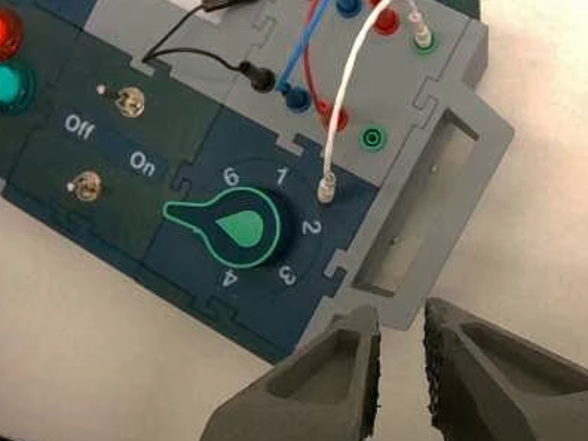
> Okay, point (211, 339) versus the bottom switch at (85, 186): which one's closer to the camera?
bottom switch at (85, 186)
